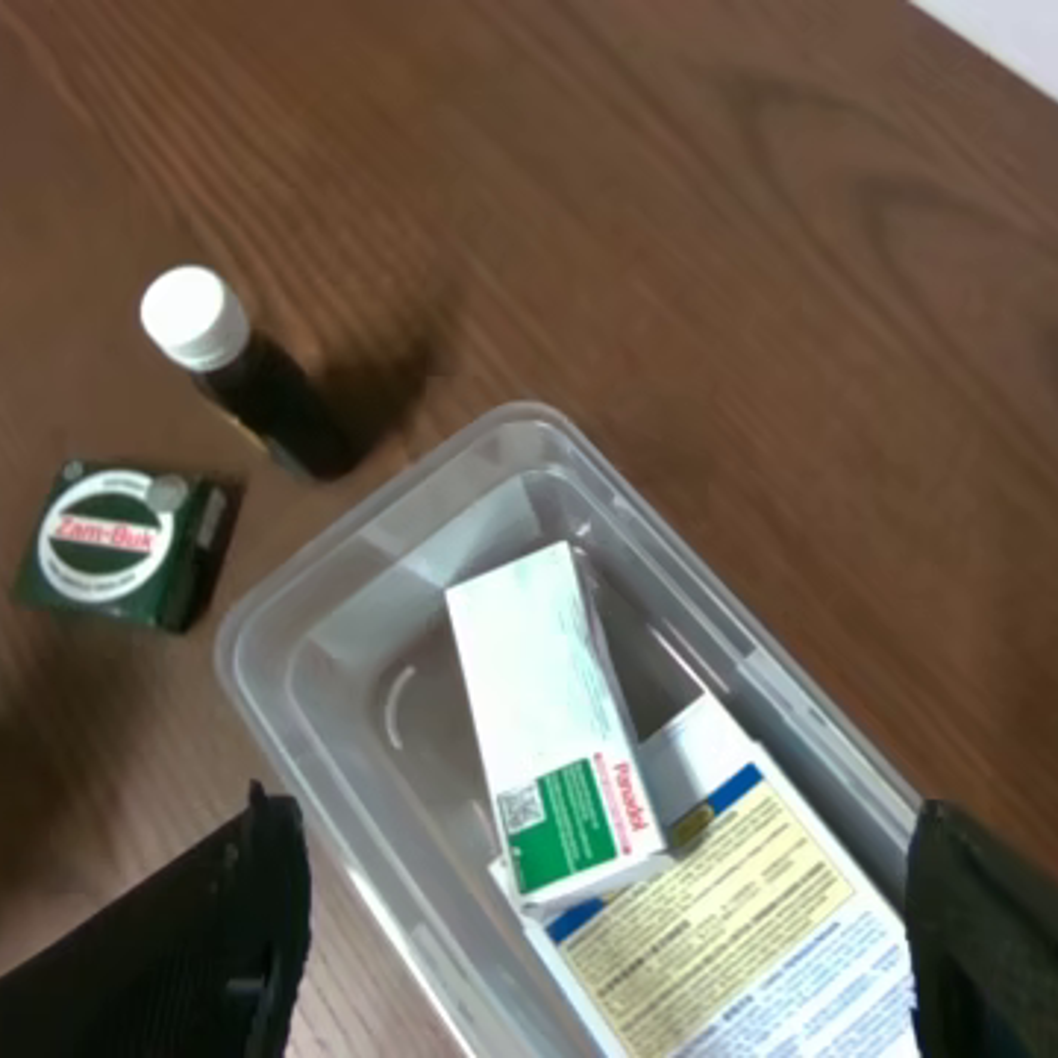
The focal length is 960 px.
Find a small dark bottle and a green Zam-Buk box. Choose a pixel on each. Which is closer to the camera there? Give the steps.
Small dark bottle: pixel (239, 365), depth ~ 32.8 cm
Green Zam-Buk box: pixel (121, 553), depth ~ 37.9 cm
Comparison: 32.8 < 37.9
Closer to the camera: small dark bottle
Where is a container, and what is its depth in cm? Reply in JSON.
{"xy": [336, 656], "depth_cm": 34.5}
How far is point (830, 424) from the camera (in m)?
0.401
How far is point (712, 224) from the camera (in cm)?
43.9
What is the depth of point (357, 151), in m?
0.470
